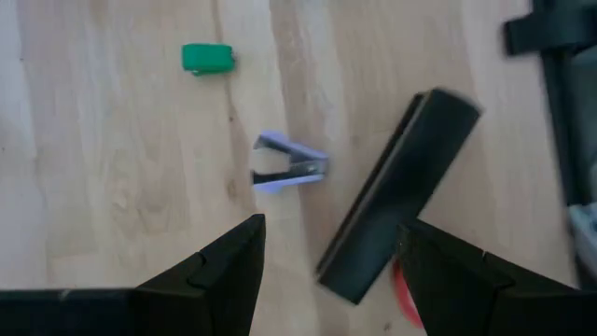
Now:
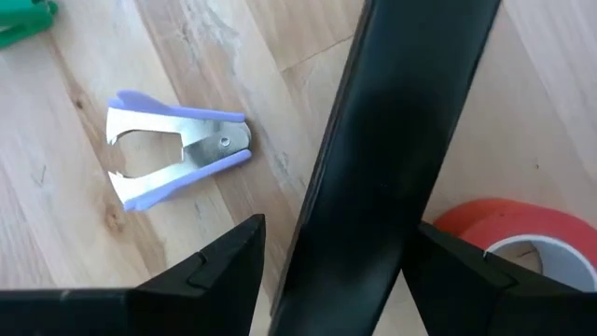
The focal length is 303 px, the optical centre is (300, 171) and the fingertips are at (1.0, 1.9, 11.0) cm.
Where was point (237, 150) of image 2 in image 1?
[317, 173]
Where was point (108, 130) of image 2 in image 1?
[252, 144]
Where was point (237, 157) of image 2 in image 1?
[316, 177]
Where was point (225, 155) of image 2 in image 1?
[310, 174]
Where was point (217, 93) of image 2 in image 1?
[312, 137]
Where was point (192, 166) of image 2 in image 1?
[291, 176]
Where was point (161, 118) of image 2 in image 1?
[283, 146]
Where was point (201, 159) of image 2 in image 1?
[296, 173]
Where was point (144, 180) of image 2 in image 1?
[265, 176]
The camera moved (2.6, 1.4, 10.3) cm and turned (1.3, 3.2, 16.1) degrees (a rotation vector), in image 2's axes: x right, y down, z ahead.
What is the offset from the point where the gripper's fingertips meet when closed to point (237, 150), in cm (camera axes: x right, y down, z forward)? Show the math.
Same point in image 1: (317, 173)
Lens distortion: small
With the camera's turn undone = (317, 173) rotated by (-1.3, -3.2, -16.1) degrees = (301, 177)
Parallax in x = 301 - 237 = 64 px
Pixels from centre = 301 - 300 = 1 px
Depth = (focal length * move right - pixels from centre * move ahead) / parallax = (303 * 2.6 - 1 * 10.3) / 64 = (787.8 - 10.3) / 64 = 777.5 / 64 = 12.1 cm
Right of the camera = (x - centre x) * depth / focal length = (237 - 300) * 12.1 / 303 = -2.5 cm
Down from the camera = (y - centre y) * depth / focal length = (150 - 171) * 12.1 / 303 = -0.8 cm
From the fingertips = (right, down, depth) - fingertips = (-2.5, -0.8, 12.1) - (1.0, 1.9, 11.0) = (-3.5, -2.7, 1.1) cm
If I closed now, would that point be between the fingertips? no
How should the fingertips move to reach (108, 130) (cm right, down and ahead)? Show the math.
Same point in image 1: (252, 144)
Lens distortion: small
With the camera's turn undone = (252, 144) rotated by (-1.3, -3.2, -16.1) degrees = (230, 167)
Parallax in x = 230 - 108 = 122 px
Pixels from centre = 230 - 300 = -70 px
Depth = (focal length * move right - pixels from centre * move ahead) / parallax = (303 * 2.6 - (-70) * 10.3) / 122 = (787.8 - (-721)) / 122 = 1508.8 / 122 = 12.4 cm
Right of the camera = (x - centre x) * depth / focal length = (108 - 300) * 12.4 / 303 = -7.9 cm
Down from the camera = (y - centre y) * depth / focal length = (130 - 171) * 12.4 / 303 = -1.7 cm
From the fingertips = (right, down, depth) - fingertips = (-7.9, -1.7, 12.4) - (1.0, 1.9, 11.0) = (-8.9, -3.6, 1.4) cm
If I closed now, would that point be between the fingertips? no
